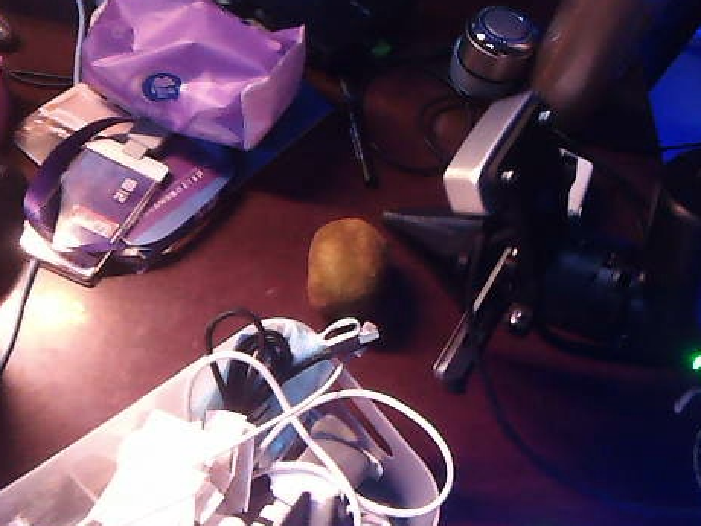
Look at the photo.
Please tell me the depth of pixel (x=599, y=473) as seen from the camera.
47.7 centimeters

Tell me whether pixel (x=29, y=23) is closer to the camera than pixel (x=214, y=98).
no

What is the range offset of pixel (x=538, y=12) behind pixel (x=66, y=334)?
24.1 centimeters

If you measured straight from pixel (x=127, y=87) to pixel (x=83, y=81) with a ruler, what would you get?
7.0 centimeters

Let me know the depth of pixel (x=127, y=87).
50.0 centimeters

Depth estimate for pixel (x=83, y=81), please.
54.8 centimeters

